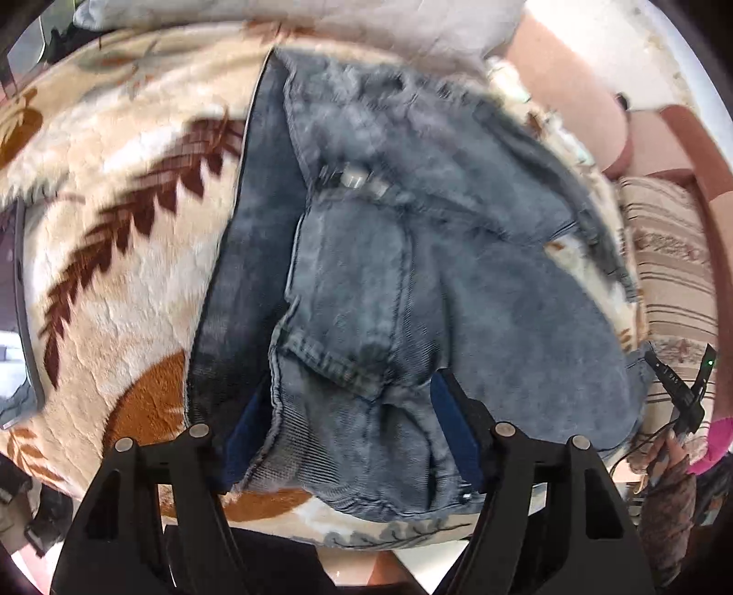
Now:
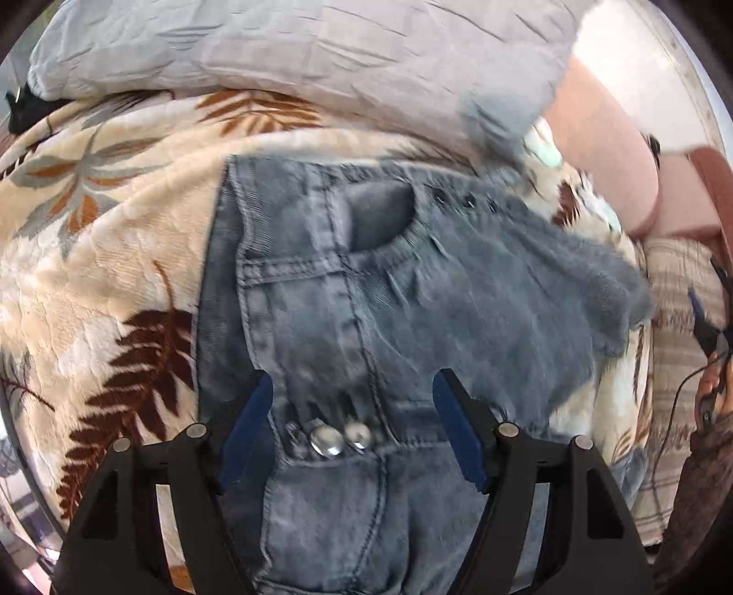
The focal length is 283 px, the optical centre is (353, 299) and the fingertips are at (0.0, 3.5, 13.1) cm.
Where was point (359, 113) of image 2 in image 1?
[359, 37]
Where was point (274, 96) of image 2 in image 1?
[296, 28]
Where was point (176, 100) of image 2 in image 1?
[221, 25]
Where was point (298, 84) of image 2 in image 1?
[318, 17]
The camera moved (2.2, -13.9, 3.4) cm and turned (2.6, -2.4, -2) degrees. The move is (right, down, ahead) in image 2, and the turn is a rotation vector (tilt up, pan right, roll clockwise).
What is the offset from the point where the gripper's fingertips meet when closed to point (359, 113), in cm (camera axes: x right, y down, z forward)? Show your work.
In image 1: (359, 37)
Lens distortion: too large to triangulate
Depth ~ 20.3 cm
Right of the camera ~ 0.5 cm
Down from the camera ~ -15.9 cm
From the fingertips = (right, down, depth) - fingertips = (0.5, -15.9, 20.3) - (0.0, 3.5, 13.1) = (0.5, -19.4, 7.2) cm
Between the fingers? no
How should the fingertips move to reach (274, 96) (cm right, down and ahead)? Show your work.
In image 1: (296, 28)
Lens distortion: too large to triangulate
Depth ~ 19.8 cm
Right of the camera ~ -7.1 cm
Down from the camera ~ -18.2 cm
From the fingertips = (right, down, depth) - fingertips = (-7.1, -18.2, 19.8) - (0.0, 3.5, 13.1) = (-7.1, -21.7, 6.7) cm
Between the fingers? no
